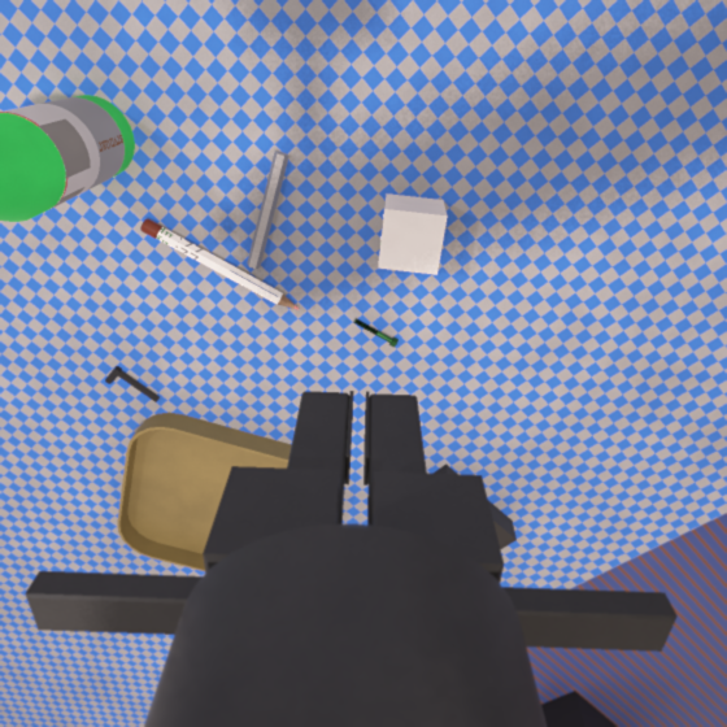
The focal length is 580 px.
distance from the pencil at pixel (214, 262) to the hex key at pixel (130, 382): 0.12 m
sensor-to-hex key at pixel (130, 382) distance: 0.42 m
depth of the pencil at pixel (214, 262): 0.37 m
